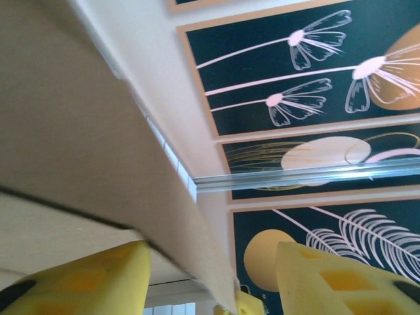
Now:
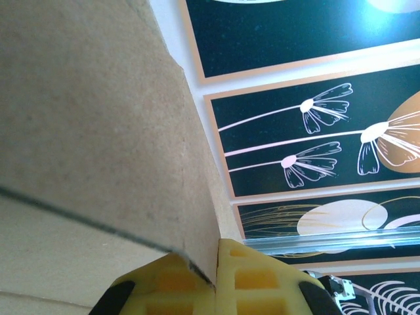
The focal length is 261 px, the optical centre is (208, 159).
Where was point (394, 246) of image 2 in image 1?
[372, 178]
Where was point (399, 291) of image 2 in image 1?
[370, 218]
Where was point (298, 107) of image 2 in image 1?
[287, 40]
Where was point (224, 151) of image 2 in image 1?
[205, 90]
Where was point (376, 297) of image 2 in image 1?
[348, 223]
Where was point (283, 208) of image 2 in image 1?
[268, 145]
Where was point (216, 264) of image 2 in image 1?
on the gripper
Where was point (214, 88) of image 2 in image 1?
[189, 18]
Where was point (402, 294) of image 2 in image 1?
[372, 221]
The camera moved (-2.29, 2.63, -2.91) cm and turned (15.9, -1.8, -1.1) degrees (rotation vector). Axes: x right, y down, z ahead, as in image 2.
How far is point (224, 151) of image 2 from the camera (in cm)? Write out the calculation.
In image 1: (205, 90)
Lens distortion: small
With the camera's turn undone = (205, 90) rotated by (-15.9, 1.8, 1.1) degrees = (214, 164)
Parallax in y = 164 - 151 = 13 px
Pixels from centre = 164 - 159 = 5 px
Depth = (focal length * move down - pixels from centre * move ahead) / parallax = (261 * 2.63 - 5 * (-2.91)) / 13 = (686.43 - (-14.55)) / 13 = 700.98 / 13 = 53.9 cm
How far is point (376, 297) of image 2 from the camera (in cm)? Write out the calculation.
In image 1: (348, 223)
Lens distortion: small
With the camera's turn undone = (348, 223) rotated by (-15.9, 1.8, 1.1) degrees = (374, 313)
Parallax in y = 313 - 297 = 16 px
Pixels from centre = 313 - 159 = 154 px
Depth = (focal length * move down - pixels from centre * move ahead) / parallax = (261 * 2.63 - 154 * (-2.91)) / 16 = (686.43 - (-448.14)) / 16 = 1134.57 / 16 = 70.9 cm
